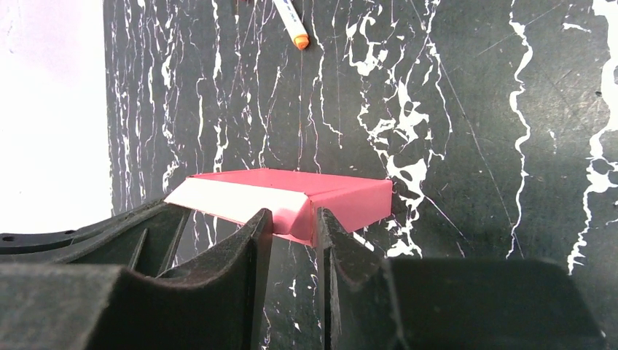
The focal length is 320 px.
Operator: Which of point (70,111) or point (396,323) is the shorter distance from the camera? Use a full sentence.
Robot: In this photo, of point (70,111) and point (396,323), the one closer to the camera is point (396,323).
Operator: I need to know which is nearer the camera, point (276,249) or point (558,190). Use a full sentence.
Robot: In the depth comparison of point (276,249) and point (558,190), the closer one is point (558,190).
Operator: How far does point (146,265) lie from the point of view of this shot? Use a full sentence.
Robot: From the lens, point (146,265) is about 8.8 in away.
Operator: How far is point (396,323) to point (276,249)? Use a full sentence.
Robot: The vector from point (396,323) to point (276,249) has a length of 10.5 in.
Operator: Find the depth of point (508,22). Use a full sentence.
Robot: From the look of it, point (508,22) is 6.4 in from the camera.
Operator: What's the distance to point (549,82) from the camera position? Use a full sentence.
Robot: The estimated depth of point (549,82) from the camera is 6.0 in.
